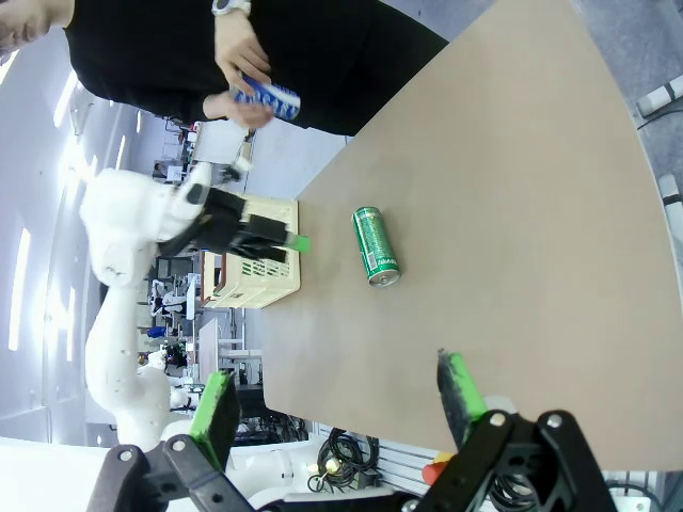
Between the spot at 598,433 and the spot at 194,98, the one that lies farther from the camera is the spot at 194,98.
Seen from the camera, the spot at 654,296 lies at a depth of 273 mm.
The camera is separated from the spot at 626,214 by 309 mm.
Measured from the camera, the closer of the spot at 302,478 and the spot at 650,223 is the spot at 650,223.
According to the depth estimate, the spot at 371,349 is 681 mm from the camera.
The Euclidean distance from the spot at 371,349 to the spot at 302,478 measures 427 mm.
